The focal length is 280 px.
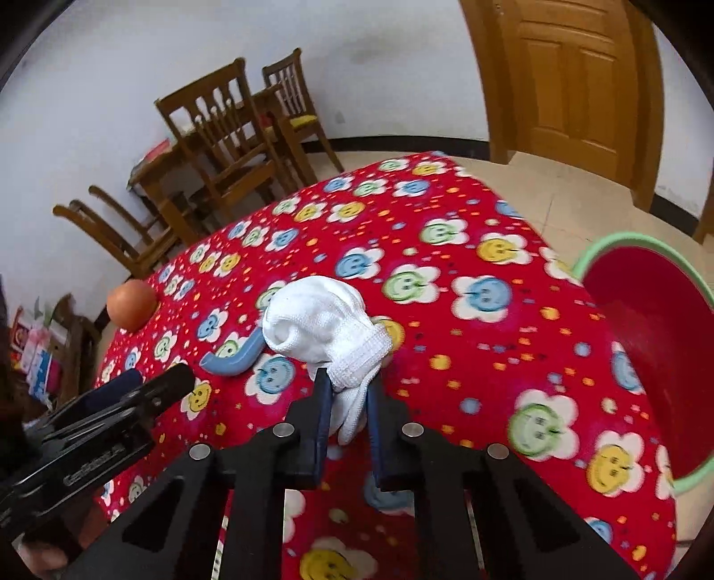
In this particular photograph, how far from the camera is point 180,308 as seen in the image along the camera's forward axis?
0.904ft

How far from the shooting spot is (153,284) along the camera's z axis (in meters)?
0.359

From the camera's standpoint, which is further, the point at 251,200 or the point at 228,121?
the point at 251,200

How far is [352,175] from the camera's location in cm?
32.9

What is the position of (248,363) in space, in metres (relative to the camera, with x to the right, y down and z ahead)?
(-0.071, 0.040, 0.178)

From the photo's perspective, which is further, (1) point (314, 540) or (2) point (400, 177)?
(2) point (400, 177)

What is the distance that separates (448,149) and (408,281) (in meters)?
1.647

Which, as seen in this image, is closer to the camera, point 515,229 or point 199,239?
point 515,229

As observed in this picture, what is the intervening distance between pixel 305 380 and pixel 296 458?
9.7 centimetres

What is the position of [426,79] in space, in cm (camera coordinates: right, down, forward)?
(42.4, -126.4, 111.8)

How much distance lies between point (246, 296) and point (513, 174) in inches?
58.71

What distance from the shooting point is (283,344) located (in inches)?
4.98

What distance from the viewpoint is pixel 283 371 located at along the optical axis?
0.174 m

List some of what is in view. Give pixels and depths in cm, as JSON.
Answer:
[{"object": "crumpled white cloth", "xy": [321, 326], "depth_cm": 11.9}, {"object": "red flowered tablecloth", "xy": [469, 357], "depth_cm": 13.7}]

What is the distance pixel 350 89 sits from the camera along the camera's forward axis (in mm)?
1463

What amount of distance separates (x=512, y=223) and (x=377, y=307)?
131 mm

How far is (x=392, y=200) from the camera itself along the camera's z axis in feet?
0.859

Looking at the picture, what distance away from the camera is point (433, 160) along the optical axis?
294mm
